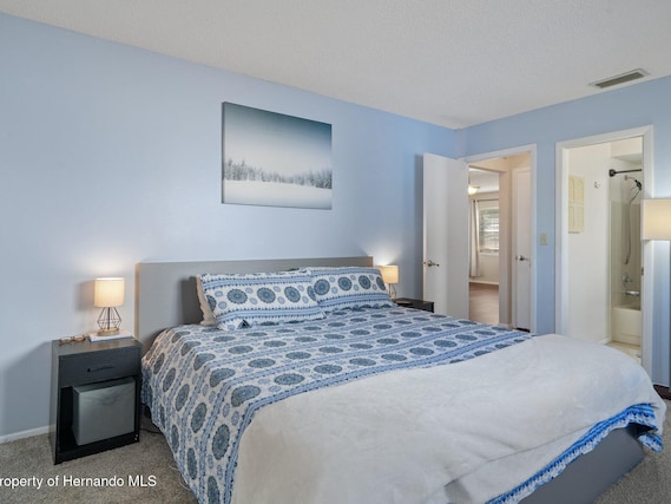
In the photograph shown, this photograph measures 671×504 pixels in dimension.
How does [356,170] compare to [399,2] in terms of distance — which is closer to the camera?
[399,2]

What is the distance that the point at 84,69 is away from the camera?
2.56m

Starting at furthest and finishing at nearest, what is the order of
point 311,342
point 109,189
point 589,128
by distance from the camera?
point 589,128, point 109,189, point 311,342

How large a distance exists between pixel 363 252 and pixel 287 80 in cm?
169

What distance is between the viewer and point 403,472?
1.09 m

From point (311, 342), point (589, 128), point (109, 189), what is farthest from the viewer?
point (589, 128)

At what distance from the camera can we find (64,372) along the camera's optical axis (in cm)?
212

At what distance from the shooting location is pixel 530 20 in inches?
97.4

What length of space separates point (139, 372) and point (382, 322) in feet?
5.01

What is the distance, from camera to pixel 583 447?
1.69 metres

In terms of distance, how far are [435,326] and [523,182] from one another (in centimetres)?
375

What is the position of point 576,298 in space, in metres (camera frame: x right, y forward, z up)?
(2.48, 4.32, -0.47)

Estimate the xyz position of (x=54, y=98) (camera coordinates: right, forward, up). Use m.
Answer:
(-1.73, 2.45, 0.95)

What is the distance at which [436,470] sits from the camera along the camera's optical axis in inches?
45.4

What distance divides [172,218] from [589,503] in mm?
2842

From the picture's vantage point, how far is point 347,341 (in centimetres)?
225

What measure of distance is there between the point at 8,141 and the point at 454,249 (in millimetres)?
3982

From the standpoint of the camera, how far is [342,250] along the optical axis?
383 centimetres

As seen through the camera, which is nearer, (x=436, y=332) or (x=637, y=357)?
(x=436, y=332)

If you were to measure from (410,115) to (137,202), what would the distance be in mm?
2845

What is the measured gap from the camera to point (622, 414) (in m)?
1.94

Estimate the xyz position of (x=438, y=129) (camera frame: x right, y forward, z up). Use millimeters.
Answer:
(1154, 4667, 1386)

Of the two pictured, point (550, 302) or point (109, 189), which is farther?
point (550, 302)
